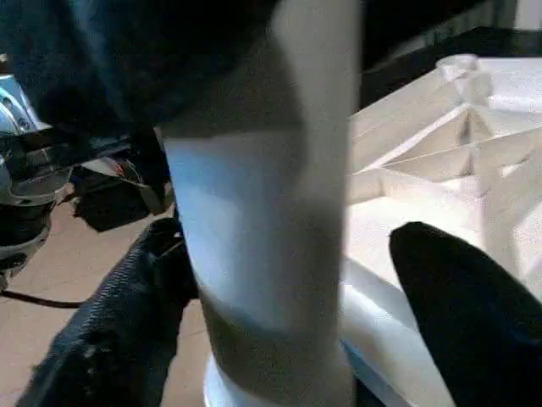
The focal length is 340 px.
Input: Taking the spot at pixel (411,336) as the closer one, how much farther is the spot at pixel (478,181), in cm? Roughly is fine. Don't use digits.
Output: Fourteen centimetres.
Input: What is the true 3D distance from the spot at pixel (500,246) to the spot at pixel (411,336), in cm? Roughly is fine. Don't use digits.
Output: Thirteen centimetres.
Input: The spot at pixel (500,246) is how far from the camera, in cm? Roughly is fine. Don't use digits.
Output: Twenty-eight centimetres.
